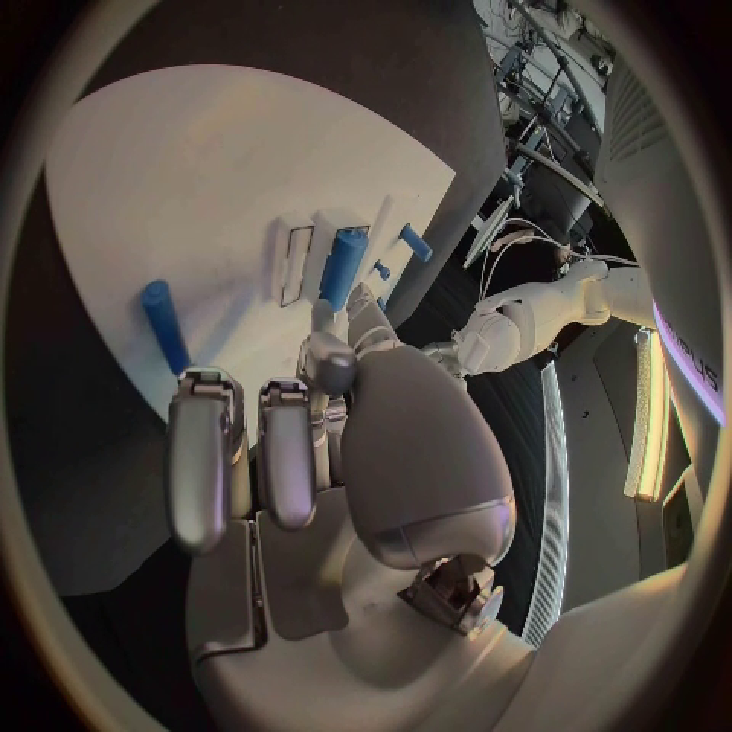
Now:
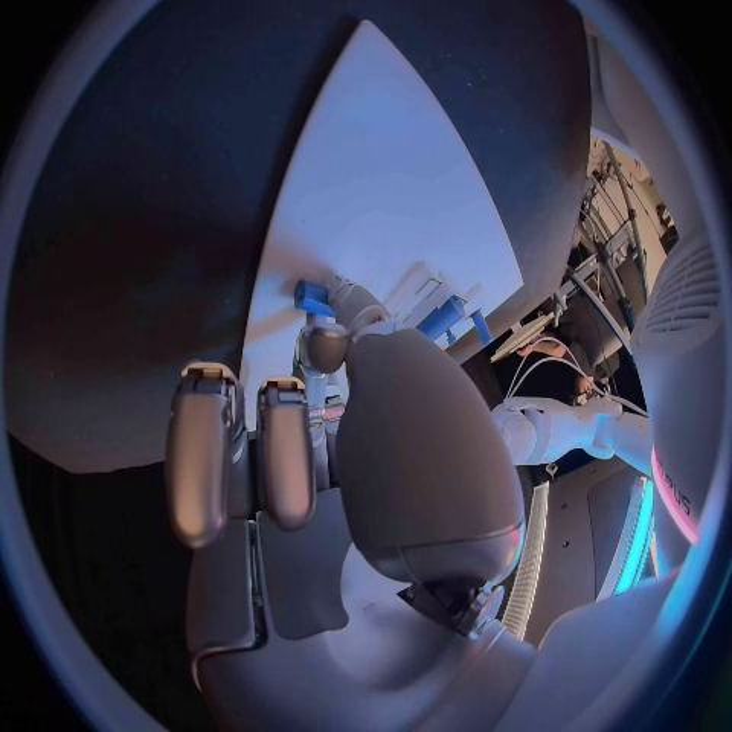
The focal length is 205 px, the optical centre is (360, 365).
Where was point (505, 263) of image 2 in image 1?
[413, 158]
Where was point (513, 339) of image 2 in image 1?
[480, 237]
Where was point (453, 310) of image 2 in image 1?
[347, 247]
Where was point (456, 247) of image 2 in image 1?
[319, 175]
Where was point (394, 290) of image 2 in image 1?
[267, 268]
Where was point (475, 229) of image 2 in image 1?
[332, 140]
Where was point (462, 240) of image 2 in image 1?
[322, 162]
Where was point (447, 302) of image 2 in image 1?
[337, 243]
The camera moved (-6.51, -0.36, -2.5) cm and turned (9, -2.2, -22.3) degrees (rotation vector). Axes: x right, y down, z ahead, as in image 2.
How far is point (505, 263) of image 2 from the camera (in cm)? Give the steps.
In image 1: (413, 158)
Lens distortion: too large to triangulate
Depth by eye ≈ 20.1 cm
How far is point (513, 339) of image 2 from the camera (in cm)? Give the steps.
In image 1: (480, 237)
Lens distortion: too large to triangulate
Depth by eye ≈ 143.7 cm
